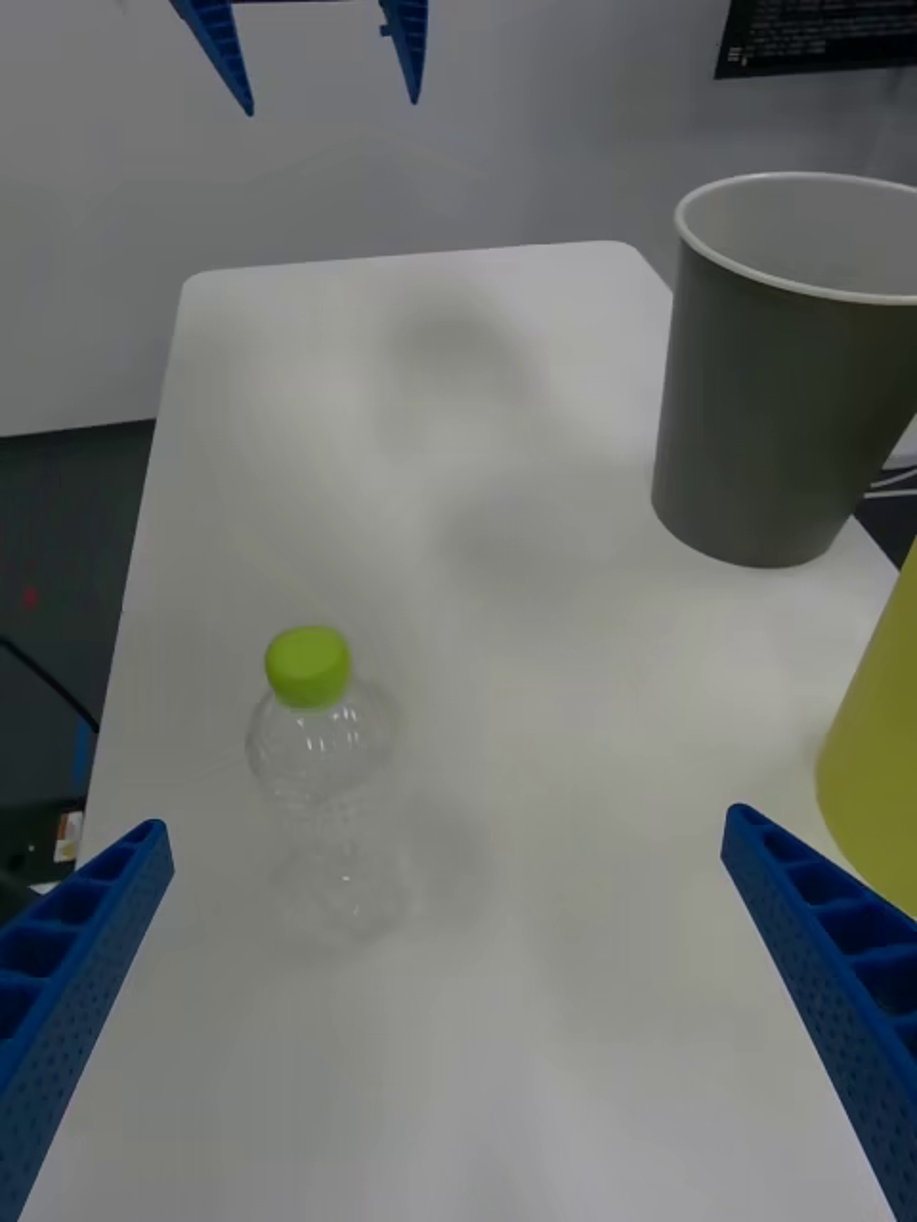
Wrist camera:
Q1. Any idea how wide the lime-green cap at (300, 669) is (mm)? Tell me briefly.
A1. 30 millimeters, roughly.

Q2. the depth at the bottle at (323, 749) (mm)? Tell me briefly.
A2. 280 millimeters or so.

